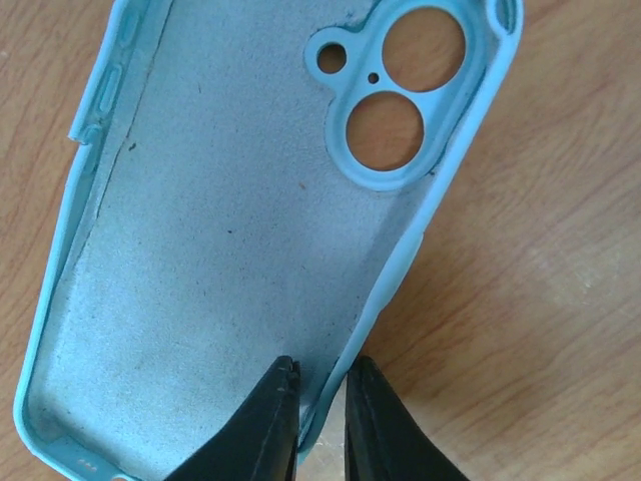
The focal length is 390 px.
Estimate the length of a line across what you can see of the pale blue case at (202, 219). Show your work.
Real size ≈ 8.7 cm
Opposite edges: (65, 191), (410, 263)
Size in pixels = √((410 − 65)² + (263 − 191)²) = 352 px
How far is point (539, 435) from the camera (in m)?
0.090
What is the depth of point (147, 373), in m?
0.105
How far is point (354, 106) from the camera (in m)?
0.084
